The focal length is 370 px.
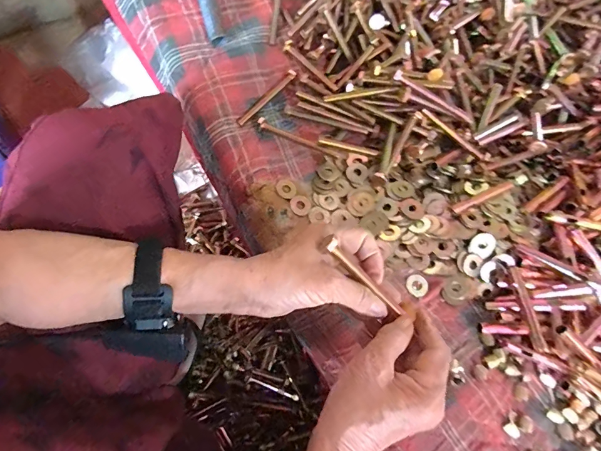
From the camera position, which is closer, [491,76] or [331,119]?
[331,119]

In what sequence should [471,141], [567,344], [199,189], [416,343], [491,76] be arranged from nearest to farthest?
[416,343], [567,344], [471,141], [491,76], [199,189]

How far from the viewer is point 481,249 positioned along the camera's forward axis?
431 mm

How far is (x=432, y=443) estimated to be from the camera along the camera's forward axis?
1.193 feet

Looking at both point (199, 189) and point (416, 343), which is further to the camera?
point (199, 189)

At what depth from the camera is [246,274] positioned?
0.943 feet

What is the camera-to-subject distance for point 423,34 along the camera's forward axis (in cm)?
50.0

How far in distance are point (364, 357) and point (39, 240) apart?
26.1cm

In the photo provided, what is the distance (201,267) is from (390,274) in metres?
0.23

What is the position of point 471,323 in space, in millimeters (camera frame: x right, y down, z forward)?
(182, 106, 417)

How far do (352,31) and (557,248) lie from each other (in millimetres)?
359

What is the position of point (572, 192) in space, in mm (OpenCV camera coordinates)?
(309, -38, 452)

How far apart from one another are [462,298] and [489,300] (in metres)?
0.03

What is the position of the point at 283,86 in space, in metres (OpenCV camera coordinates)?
(-0.023, -0.179, 0.476)

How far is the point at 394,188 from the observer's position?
0.45 m

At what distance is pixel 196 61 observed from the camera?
0.46 m

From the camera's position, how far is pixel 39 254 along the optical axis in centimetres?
25.5

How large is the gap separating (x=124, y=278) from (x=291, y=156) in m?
0.25

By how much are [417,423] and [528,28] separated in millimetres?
542

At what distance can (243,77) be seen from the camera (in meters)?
0.46

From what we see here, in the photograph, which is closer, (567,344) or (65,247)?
(65,247)

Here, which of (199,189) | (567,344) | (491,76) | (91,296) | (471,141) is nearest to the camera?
(91,296)

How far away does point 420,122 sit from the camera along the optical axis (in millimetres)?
453
